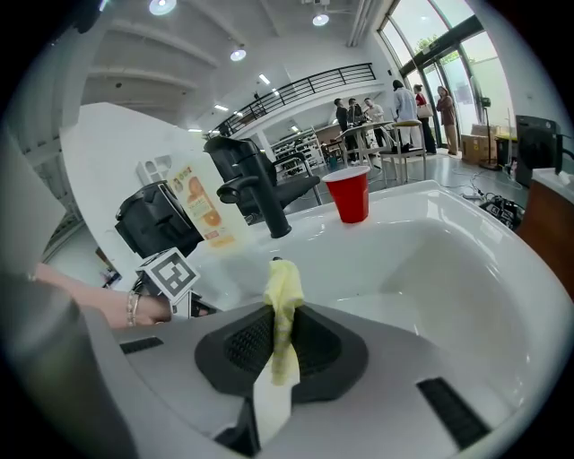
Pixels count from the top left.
- How far apart are the surface at (373, 222) and the cloth at (283, 308) in real space, point to point? Measure in millimetres.
- 186 mm
- From the surface at (169, 177), how far is the surface at (177, 137)? Measure in millimetres.
- 88 mm
- Checking: how far is the surface at (177, 137) from my camera right now? Measure in millimetres.
- 201 mm
